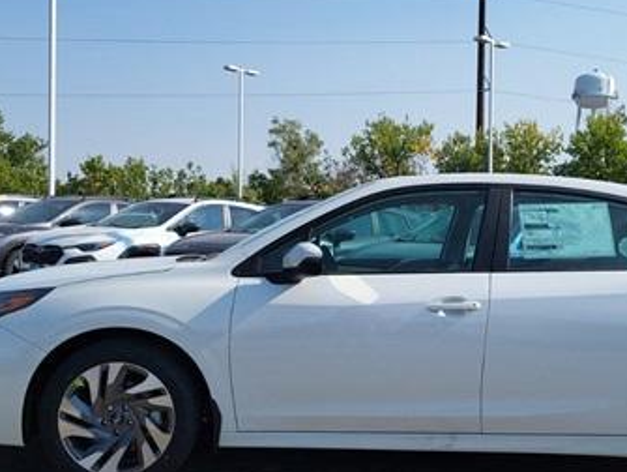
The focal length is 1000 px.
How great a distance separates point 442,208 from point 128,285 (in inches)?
63.7

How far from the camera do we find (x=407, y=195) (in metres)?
5.08

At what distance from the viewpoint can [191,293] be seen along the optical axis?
4983 mm

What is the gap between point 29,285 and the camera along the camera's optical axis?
17.1 ft

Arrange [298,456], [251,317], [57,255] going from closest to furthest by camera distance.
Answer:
1. [251,317]
2. [298,456]
3. [57,255]

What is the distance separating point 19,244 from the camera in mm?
15102

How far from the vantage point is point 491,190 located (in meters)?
5.06

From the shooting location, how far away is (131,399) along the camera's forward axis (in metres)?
4.97

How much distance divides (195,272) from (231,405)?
0.70 meters

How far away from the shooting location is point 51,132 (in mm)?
27516

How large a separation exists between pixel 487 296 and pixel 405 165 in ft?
138

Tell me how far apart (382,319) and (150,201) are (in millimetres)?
11733

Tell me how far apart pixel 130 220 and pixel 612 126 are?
89.3 ft

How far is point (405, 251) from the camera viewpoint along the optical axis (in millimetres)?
5017

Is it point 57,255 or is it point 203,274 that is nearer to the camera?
point 203,274

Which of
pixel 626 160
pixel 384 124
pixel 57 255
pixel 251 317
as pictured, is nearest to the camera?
pixel 251 317

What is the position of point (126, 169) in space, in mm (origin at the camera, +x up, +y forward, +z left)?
(3269, 50329, 9162)

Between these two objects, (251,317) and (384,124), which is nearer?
(251,317)

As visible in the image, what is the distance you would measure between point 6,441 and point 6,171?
201ft

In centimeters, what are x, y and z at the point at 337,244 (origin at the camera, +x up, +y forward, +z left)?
(-4, 505, -12)

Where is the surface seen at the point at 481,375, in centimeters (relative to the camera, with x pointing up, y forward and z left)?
(-67, 476, -81)

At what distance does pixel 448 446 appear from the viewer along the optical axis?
15.8 feet

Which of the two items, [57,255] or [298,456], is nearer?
[298,456]
